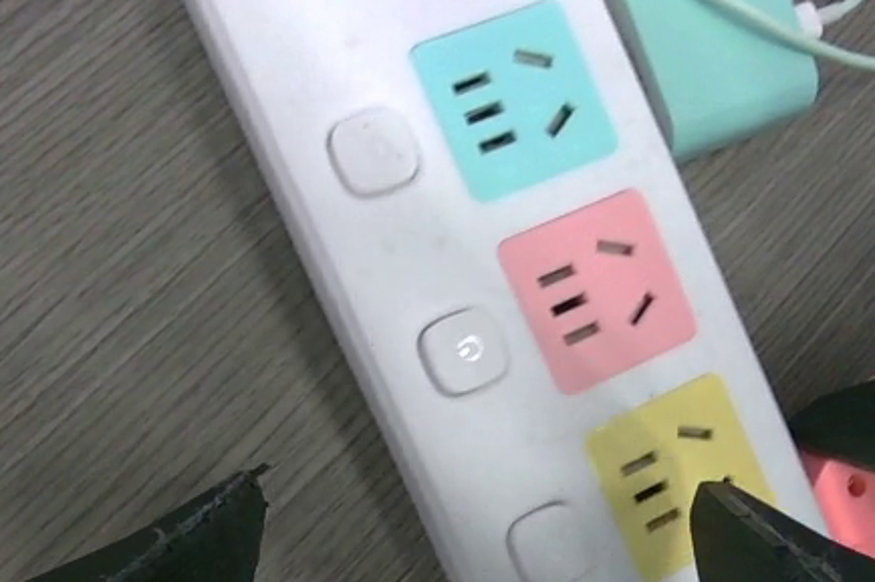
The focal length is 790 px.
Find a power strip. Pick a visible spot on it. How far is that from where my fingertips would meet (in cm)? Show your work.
Where the fingertips would meet: at (484, 496), depth ≈ 14.9 cm
Power strip: at (434, 91), depth ≈ 14.5 cm
Forward = object depth - fingertip depth = 14.5 - 14.9 = -0.4 cm
Right of the fingertips ≈ -0.9 cm
Down from the fingertips ≈ -7.5 cm
Straight-line distance = √(forward² + right² + down²) = √((-0.4)² + (-0.9)² + (-7.5)²) = 7.6 cm
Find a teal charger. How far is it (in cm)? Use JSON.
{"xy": [722, 83], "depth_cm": 17.2}
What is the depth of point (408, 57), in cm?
14.4
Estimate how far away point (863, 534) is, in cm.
18.0
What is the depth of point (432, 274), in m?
0.145
